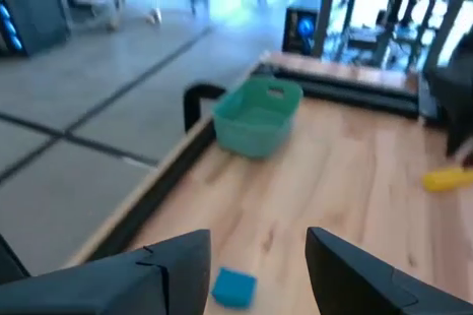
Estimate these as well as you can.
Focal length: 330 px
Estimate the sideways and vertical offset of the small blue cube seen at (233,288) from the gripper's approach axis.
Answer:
left: 0.5 cm, down: 14.5 cm
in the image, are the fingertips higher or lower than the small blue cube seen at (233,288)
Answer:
higher
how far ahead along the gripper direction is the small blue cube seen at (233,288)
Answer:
~16.9 cm
